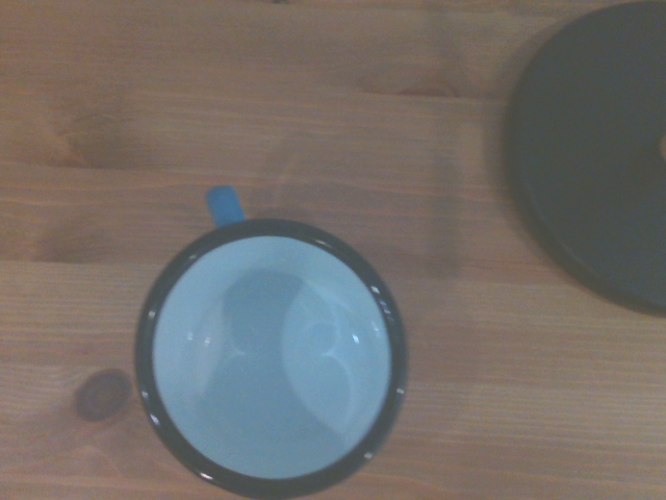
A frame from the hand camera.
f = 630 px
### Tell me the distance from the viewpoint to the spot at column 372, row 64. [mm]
318 mm.

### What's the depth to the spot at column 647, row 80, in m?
0.301 m.

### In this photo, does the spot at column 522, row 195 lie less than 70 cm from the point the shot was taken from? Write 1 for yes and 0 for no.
1

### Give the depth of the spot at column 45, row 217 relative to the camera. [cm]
29.7 cm.

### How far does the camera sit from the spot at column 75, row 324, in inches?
11.3 in.

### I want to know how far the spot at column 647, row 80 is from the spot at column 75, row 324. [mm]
289 mm.

